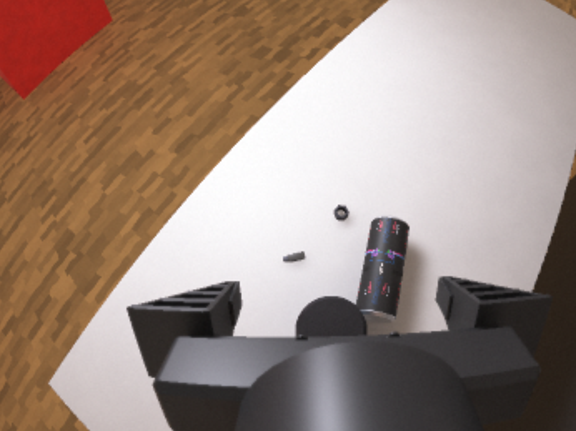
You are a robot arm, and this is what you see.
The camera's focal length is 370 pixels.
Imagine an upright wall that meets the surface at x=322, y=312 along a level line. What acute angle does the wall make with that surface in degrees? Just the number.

89

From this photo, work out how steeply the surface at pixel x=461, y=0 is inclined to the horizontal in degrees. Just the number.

0

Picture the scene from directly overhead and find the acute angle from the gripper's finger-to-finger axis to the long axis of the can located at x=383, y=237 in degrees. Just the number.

77

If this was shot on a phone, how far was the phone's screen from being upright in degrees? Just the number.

65

